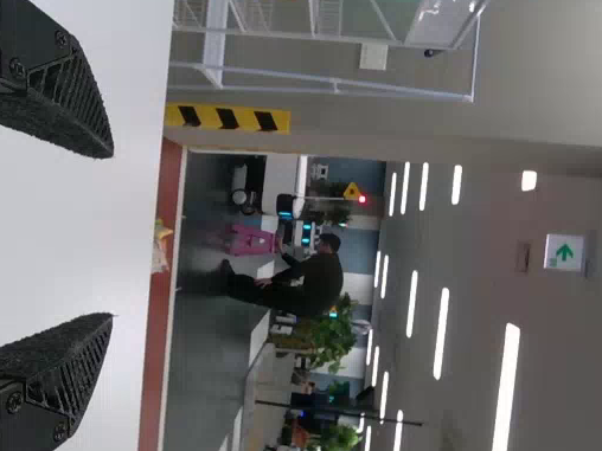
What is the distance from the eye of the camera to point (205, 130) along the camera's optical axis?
243.8 centimetres

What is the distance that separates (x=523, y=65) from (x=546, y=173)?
0.926 meters

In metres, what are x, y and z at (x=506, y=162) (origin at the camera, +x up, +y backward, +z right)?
(0.352, -2.652, 1.149)

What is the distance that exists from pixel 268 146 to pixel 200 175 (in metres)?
1.109

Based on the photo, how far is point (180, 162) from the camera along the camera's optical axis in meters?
3.122

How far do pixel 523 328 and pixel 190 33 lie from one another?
3483 millimetres

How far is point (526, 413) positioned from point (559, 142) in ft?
8.468

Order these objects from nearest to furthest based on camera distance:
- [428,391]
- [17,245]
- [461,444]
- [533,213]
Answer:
1. [17,245]
2. [533,213]
3. [461,444]
4. [428,391]

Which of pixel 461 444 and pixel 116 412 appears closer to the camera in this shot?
pixel 116 412

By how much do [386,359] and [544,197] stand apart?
7.586 m

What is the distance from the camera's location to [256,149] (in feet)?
9.710

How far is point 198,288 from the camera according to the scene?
154.49 inches

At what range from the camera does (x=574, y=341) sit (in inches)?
124.13

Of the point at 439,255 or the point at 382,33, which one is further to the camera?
the point at 439,255

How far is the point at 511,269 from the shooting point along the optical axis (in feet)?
14.330

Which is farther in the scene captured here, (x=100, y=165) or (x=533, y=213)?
(x=533, y=213)

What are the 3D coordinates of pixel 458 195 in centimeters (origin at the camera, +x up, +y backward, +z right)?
(40.6, -648.0, 214.9)

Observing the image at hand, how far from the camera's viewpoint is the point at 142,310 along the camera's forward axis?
0.623m

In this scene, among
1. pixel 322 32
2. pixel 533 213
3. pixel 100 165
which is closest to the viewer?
pixel 100 165

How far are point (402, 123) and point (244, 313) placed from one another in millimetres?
4526

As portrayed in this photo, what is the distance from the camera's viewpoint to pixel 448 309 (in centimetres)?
646.7

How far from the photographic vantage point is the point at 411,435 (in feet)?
26.551

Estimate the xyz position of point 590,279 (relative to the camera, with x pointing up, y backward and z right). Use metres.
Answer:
(-0.348, -3.011, 1.843)
